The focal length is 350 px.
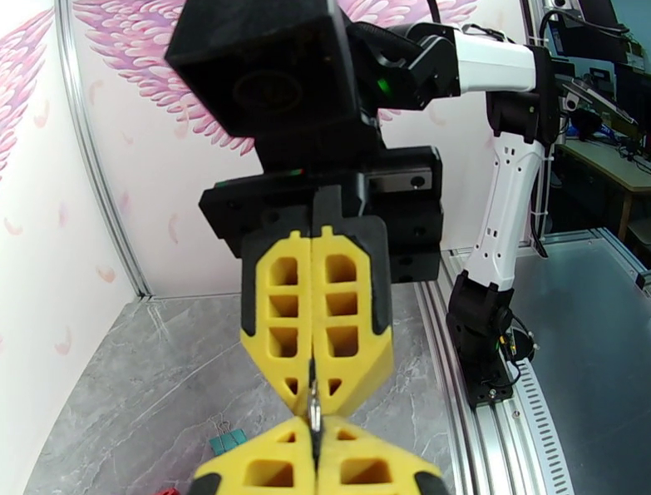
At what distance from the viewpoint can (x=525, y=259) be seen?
68.9 centimetres

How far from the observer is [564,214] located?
2.109m

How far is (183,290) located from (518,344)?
0.800 meters

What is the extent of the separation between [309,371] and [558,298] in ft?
2.136

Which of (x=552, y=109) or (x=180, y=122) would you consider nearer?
(x=552, y=109)

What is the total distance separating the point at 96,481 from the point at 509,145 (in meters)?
0.760

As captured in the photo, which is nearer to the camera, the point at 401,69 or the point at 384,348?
the point at 384,348

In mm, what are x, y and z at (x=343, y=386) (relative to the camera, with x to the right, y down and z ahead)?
(6, 42, 100)

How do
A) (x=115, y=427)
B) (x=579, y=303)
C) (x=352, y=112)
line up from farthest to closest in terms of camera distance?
(x=579, y=303)
(x=115, y=427)
(x=352, y=112)

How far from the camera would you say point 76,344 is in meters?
0.594

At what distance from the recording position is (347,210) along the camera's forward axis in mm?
125

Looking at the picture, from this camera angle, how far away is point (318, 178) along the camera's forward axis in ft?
0.454

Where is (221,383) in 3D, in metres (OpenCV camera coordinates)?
(-0.173, 0.225, 0.533)

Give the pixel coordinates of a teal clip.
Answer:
(227, 443)

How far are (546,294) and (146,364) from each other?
2.630 ft

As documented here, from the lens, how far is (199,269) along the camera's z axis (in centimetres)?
83.9

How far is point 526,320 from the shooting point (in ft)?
1.744

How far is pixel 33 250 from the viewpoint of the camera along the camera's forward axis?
1.686ft
